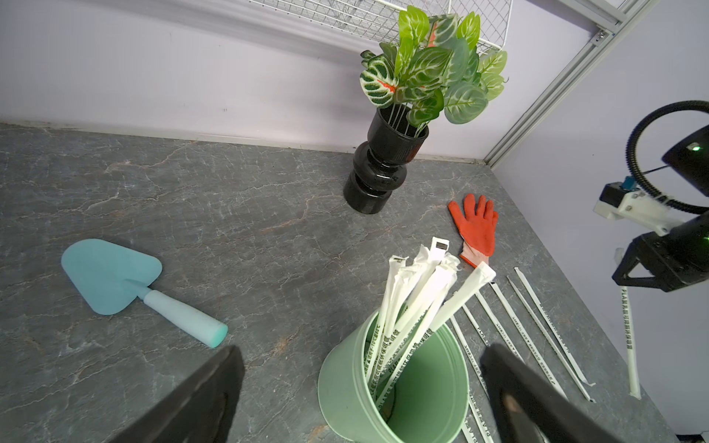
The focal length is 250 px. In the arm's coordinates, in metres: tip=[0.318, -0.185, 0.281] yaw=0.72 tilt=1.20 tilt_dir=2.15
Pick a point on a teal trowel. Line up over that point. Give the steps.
Teal trowel: at (112, 272)
Going straight down, the gripper lands at: (277, 415)
Offset right in the image ≈ -0.223 m
Offset up in the image ≈ 0.125 m
Image right, in the arm's axes = (cos(yaw), sin(yaw)) = (cos(0.72), sin(0.72)) = (0.752, 0.659)
Image up, in the arm's axes = (-sin(yaw), cos(yaw)) = (-0.659, 0.752)
Move = offset right * image right + offset up * image up = -0.223 * (0.752, 0.659) + 0.125 * (-0.659, 0.752) = (-0.250, -0.053) m
Goal = tip + move = (0.318, -0.185) + (-0.250, -0.053) = (0.068, -0.238) m
Length of the move = sqrt((-0.250)^2 + (-0.053)^2) = 0.256 m
Already lined up (within 0.02 m)? 0.256 >= 0.02, so no
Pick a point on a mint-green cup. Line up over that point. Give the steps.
Mint-green cup: at (427, 417)
Going straight down, the gripper lands at: (277, 415)
Offset right in the image ≈ 0.130 m
Offset up in the image ≈ -0.005 m
Image right, in the arm's axes = (cos(yaw), sin(yaw)) = (cos(0.72), sin(0.72)) = (0.752, 0.659)
Image up, in the arm's axes = (-sin(yaw), cos(yaw)) = (-0.659, 0.752)
Move = offset right * image right + offset up * image up = 0.130 * (0.752, 0.659) + (-0.005) * (-0.659, 0.752) = (0.101, 0.082) m
Goal = tip + move = (0.318, -0.185) + (0.101, 0.082) = (0.419, -0.103) m
Length of the move = sqrt(0.101^2 + 0.082^2) = 0.130 m
Already lined up (within 0.02 m)? 0.130 >= 0.02, so no
